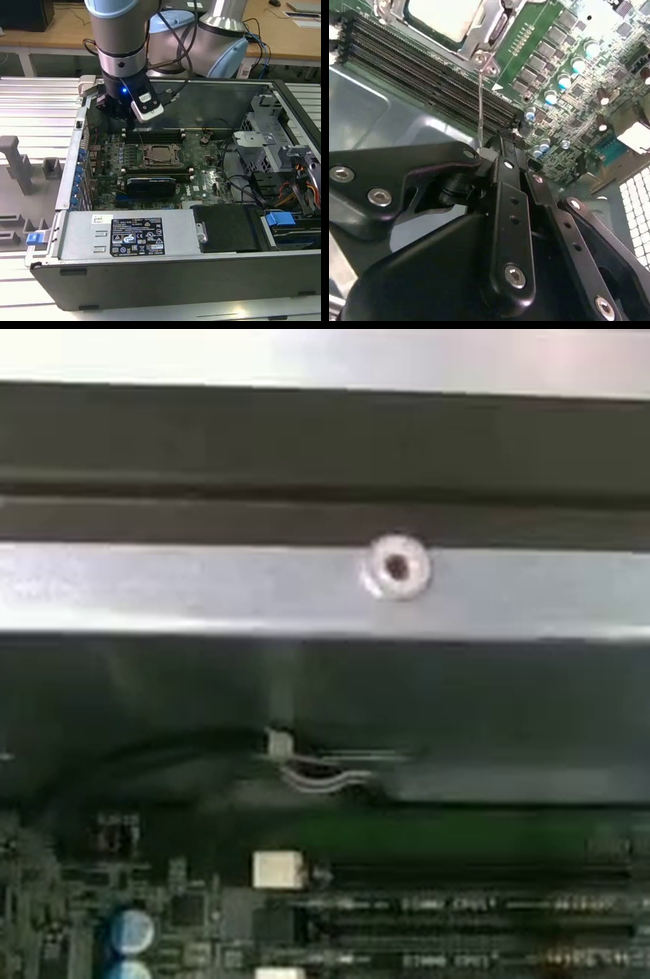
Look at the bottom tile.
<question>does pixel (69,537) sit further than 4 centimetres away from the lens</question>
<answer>yes</answer>
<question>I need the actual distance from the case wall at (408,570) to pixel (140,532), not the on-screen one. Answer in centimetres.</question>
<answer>roughly 2.0 centimetres</answer>
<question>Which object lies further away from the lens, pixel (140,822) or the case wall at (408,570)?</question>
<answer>pixel (140,822)</answer>
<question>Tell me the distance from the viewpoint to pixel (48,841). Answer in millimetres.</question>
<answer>roughly 226 millimetres</answer>
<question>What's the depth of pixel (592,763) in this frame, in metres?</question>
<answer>roughly 0.198 metres</answer>
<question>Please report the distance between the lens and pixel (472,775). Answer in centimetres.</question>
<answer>roughly 20.8 centimetres</answer>
